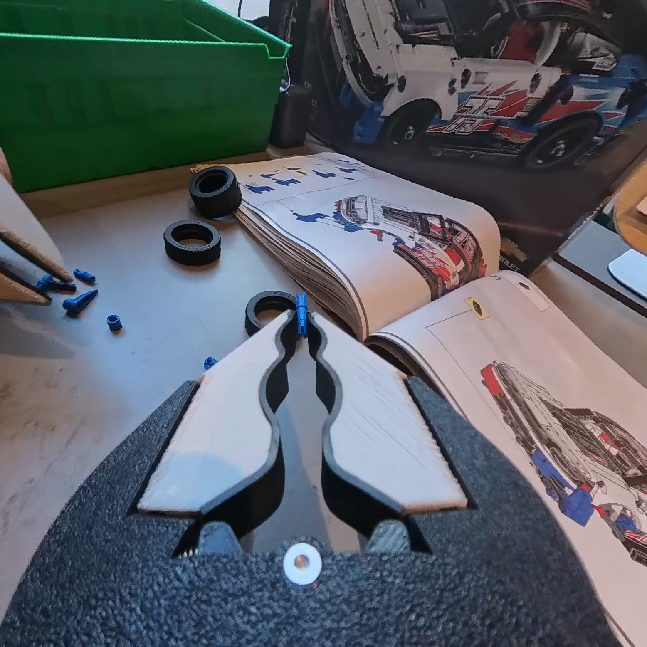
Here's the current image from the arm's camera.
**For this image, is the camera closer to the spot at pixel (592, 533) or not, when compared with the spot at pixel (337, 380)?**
no

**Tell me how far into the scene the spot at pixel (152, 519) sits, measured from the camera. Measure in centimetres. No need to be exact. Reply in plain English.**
Looks like 6 cm.

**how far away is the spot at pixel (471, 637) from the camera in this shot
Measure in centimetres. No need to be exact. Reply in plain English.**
Its depth is about 4 cm.

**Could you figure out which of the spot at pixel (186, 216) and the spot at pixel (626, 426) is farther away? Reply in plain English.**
The spot at pixel (186, 216) sits farther back.

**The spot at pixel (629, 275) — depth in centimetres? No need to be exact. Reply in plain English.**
Around 41 cm.

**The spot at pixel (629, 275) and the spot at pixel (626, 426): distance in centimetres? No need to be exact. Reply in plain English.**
My estimate is 25 cm.

